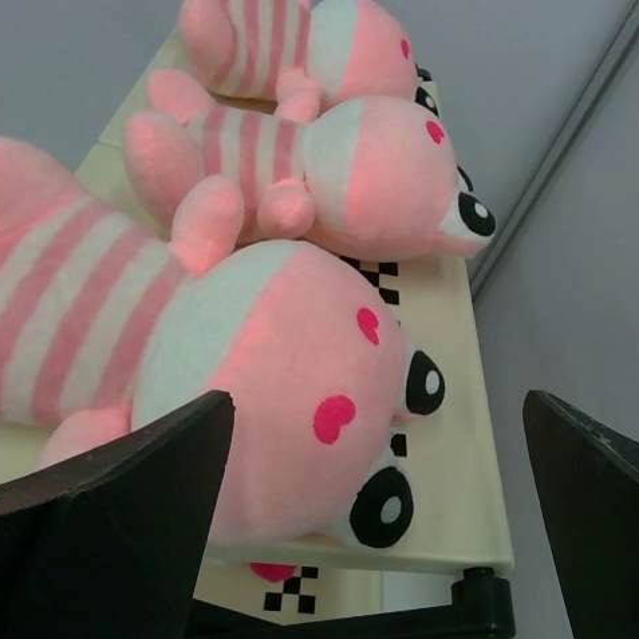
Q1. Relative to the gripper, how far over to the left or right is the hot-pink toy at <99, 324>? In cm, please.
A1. 9.3 to the left

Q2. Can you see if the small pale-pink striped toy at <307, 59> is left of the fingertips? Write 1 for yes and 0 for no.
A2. 1

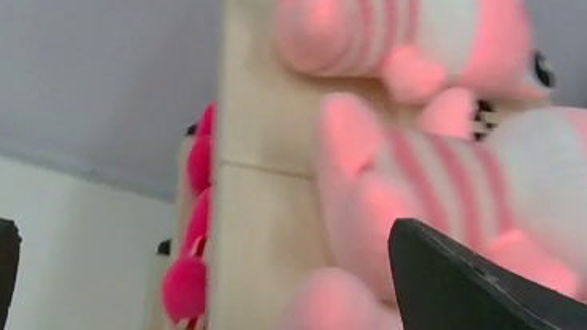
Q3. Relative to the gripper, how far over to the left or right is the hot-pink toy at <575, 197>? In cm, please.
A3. 14.7 to the right

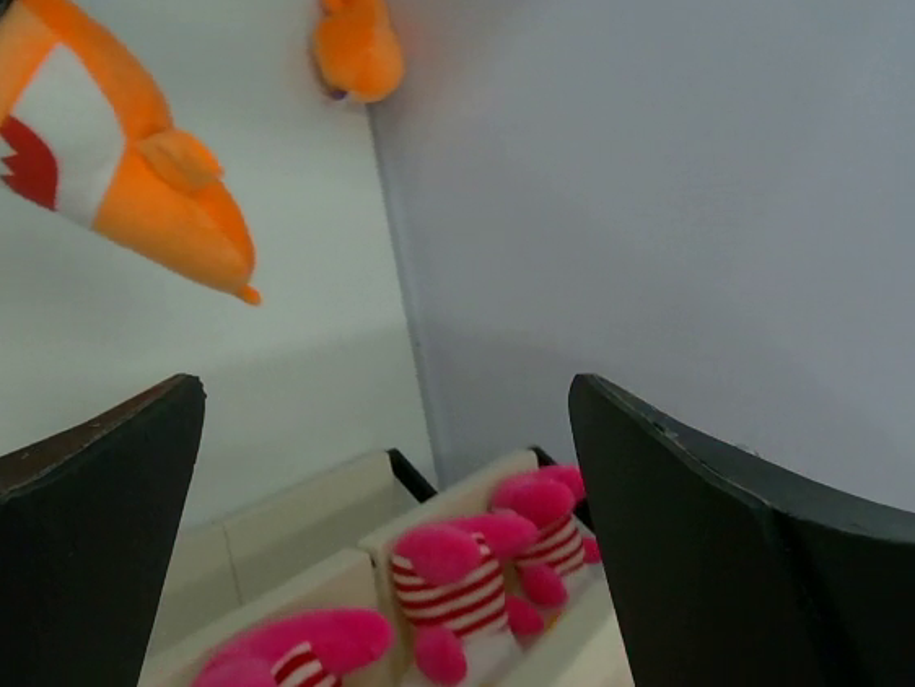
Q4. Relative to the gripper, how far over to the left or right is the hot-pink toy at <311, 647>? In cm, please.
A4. 4.4 to the left

